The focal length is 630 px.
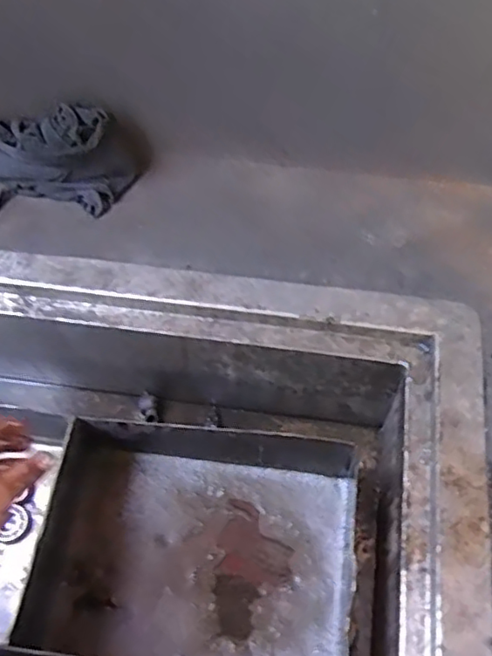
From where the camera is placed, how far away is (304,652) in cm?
71.1

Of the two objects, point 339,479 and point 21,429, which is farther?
point 339,479

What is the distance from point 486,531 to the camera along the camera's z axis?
1.953 ft

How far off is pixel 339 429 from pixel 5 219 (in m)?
0.53

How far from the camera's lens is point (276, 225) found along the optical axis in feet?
2.65

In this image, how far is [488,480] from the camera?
0.62 m

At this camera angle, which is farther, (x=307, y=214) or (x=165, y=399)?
(x=165, y=399)

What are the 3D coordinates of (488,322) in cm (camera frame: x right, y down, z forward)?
(27.9, -0.6, 72.6)

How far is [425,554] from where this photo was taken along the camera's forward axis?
61.0 cm

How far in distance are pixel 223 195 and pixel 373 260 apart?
0.21 meters

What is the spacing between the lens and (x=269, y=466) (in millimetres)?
802

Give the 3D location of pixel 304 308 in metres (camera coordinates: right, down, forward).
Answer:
(0.070, -0.023, 0.747)

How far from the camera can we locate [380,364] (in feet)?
2.43

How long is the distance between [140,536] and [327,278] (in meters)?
0.39

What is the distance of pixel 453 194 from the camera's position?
2.713 feet

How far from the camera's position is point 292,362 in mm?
773

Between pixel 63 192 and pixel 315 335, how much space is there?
37.6 centimetres

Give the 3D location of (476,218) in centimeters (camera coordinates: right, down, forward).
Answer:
(29.2, -13.8, 80.3)

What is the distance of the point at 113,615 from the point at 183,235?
0.47 meters

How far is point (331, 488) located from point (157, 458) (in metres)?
0.23

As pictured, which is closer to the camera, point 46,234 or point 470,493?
point 470,493

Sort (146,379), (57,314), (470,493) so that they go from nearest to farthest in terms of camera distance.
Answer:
1. (470,493)
2. (57,314)
3. (146,379)

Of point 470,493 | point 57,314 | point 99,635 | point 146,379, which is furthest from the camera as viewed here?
point 146,379
